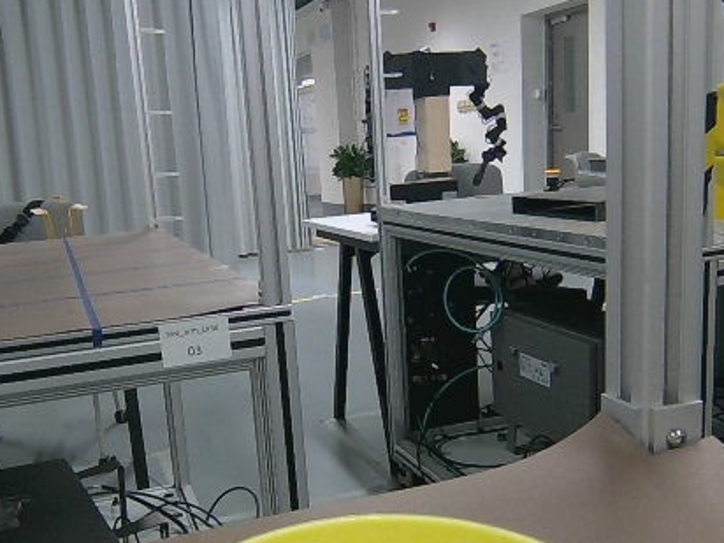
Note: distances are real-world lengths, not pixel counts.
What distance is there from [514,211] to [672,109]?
5.103ft

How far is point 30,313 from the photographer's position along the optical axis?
3.282ft

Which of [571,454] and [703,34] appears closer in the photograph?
[703,34]

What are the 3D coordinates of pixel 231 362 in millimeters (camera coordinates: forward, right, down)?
(947, -154, 107)

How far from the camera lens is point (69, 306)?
3.413 ft

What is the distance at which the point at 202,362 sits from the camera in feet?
3.056

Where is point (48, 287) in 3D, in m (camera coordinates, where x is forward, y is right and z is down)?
(1.234, -0.484, 0.024)

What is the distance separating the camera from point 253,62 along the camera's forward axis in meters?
0.917

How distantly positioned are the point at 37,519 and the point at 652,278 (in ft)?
4.489

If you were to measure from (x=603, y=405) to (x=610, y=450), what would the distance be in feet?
0.084

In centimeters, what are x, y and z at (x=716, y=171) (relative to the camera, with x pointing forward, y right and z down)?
(122.4, 51.1, -14.4)

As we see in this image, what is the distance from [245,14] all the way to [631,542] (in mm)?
748

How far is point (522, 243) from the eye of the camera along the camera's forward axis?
159.4cm

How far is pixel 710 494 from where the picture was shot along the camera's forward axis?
344 mm

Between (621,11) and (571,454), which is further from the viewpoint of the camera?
(571,454)

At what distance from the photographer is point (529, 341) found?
2.104m

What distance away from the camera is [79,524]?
142.0 centimetres

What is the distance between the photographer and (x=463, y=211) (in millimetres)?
1991

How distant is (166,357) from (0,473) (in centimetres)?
98.0

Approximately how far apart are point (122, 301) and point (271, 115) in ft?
1.089
